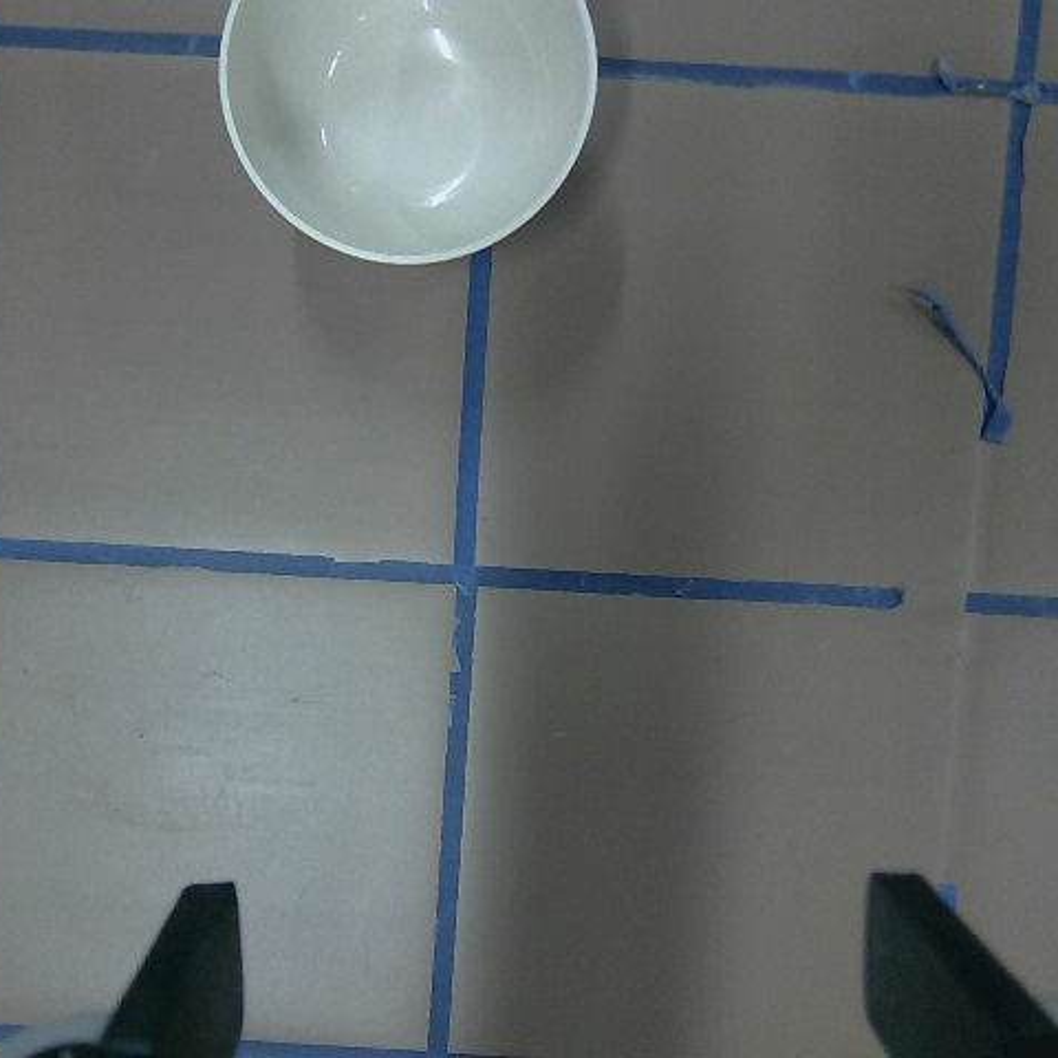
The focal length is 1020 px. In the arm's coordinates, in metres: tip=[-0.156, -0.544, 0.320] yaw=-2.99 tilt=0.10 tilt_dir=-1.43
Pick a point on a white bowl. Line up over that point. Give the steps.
White bowl: at (408, 131)
Spot straight below the gripper: (498, 646)
Gap right in the image ≈ -0.037 m
Gap up in the image ≈ 0.239 m
Image right, in the arm's axes = (cos(yaw), sin(yaw)) = (cos(-2.99), sin(-2.99)) = (-0.989, -0.151)
Image up, in the arm's axes = (-sin(yaw), cos(yaw)) = (0.151, -0.989)
Move = gap right · image right + gap up · image up = -0.037 · (-0.989, -0.151) + 0.239 · (0.151, -0.989) = (0.073, -0.231) m
Goal = tip + move = (-0.156, -0.544) + (0.073, -0.231) = (-0.083, -0.775) m
Distance to move = √(0.073² + (-0.231)²) = 0.242 m
Lined up before the move (within 0.02 m)? 0.242 ≥ 0.02, so no
